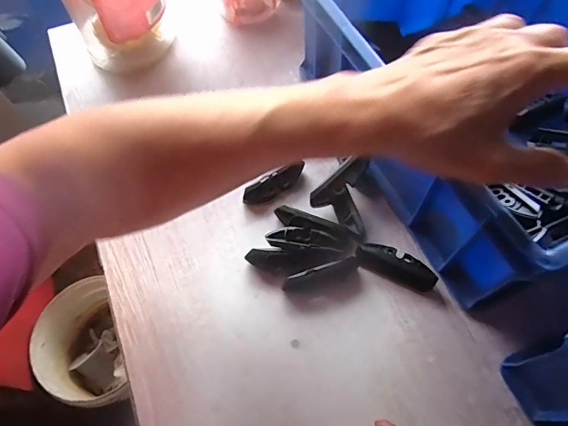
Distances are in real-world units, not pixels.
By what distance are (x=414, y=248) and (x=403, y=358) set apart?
10.1cm

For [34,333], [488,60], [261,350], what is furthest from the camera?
[34,333]

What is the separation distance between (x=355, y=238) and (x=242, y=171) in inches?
6.01

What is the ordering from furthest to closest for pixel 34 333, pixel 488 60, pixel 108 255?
pixel 34 333 > pixel 108 255 > pixel 488 60

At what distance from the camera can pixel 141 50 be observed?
488mm

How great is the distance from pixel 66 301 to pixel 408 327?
848 millimetres

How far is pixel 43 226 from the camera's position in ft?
0.734

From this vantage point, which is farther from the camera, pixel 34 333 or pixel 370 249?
pixel 34 333

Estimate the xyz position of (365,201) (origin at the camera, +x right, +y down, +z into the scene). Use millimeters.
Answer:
(81, -12, 410)

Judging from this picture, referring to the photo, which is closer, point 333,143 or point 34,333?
point 333,143

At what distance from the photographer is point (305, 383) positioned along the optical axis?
0.334 metres

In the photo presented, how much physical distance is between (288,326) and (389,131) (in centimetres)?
20.3

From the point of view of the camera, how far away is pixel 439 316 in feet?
1.180

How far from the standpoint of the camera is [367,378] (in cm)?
33.2

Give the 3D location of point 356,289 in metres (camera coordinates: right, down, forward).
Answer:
(0.065, 0.068, 0.366)

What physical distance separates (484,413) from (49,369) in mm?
921

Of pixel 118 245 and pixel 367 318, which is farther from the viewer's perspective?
pixel 118 245

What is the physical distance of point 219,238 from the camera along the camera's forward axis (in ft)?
1.293

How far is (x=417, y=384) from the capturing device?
1.091 ft

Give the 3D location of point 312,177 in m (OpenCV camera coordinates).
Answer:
(0.029, -0.037, 0.427)

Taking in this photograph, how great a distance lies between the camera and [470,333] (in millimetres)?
349

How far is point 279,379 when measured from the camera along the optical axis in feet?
1.100

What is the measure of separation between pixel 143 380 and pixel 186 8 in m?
0.466
